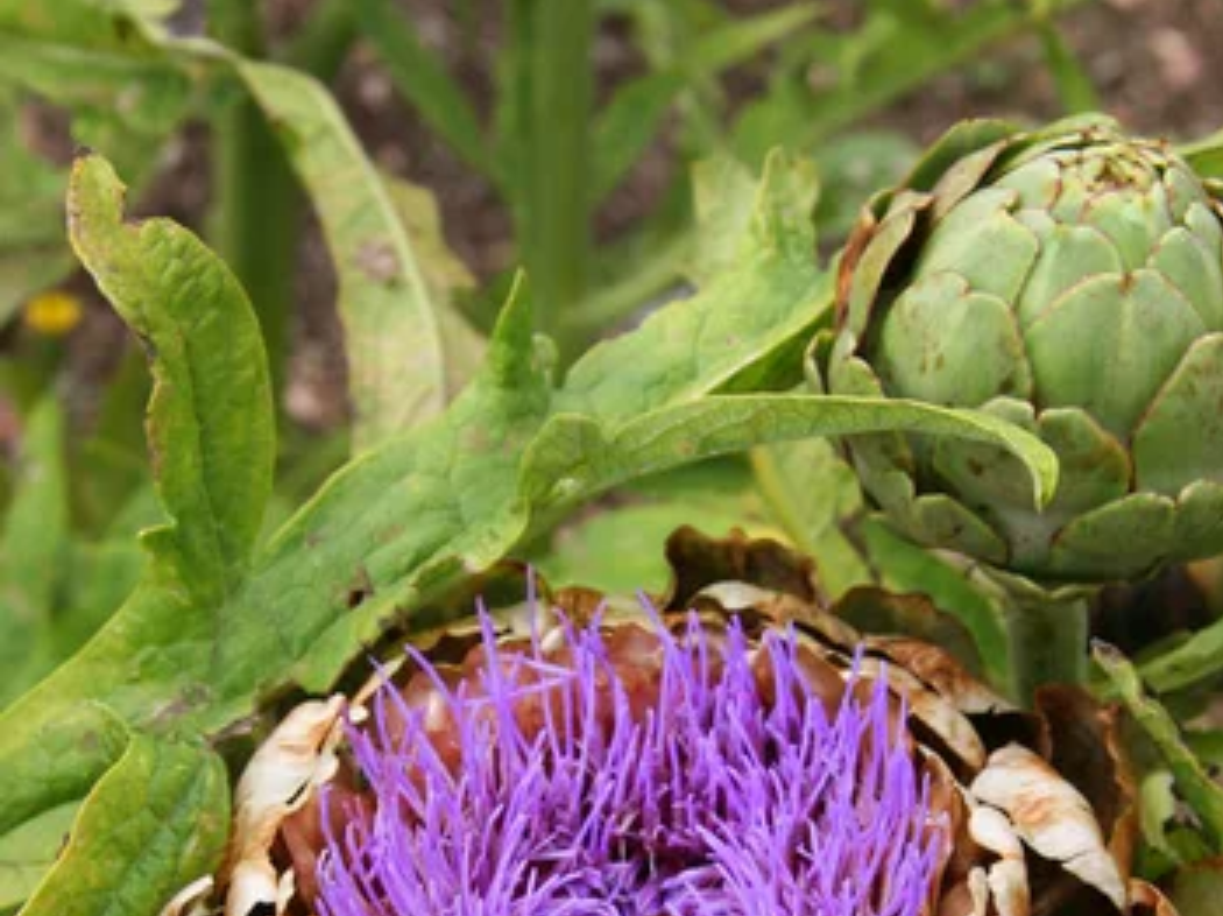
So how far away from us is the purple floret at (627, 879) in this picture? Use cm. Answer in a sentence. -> The purple floret at (627, 879) lies at roughly 46.3 cm from the camera.
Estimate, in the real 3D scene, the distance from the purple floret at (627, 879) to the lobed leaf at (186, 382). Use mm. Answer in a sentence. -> As the crow flies, the purple floret at (627, 879) to the lobed leaf at (186, 382) is 78 mm.
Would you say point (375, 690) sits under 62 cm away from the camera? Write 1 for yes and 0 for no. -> 1
